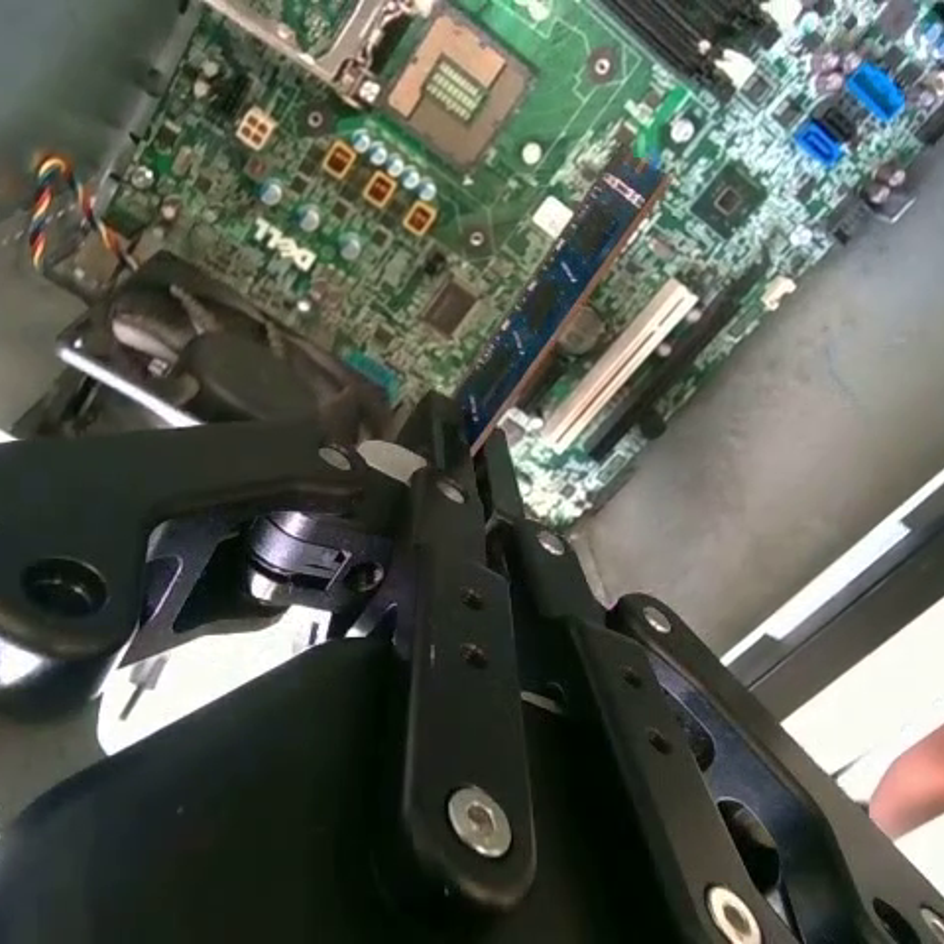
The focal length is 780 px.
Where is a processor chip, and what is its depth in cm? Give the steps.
Pixel: (457, 89)
Endpoints: (412, 58), (505, 121)
Apparent span = sqrt((505 - 412)^2 + (121 - 58)^2) = 112 px
True span ≈ 4.0 cm
Distance from the camera = focal length * true span / apparent span = 780 * 4.0 / 112 = 27.9 cm
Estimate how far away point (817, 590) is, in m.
0.208
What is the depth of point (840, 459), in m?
0.259
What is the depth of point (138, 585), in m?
0.076
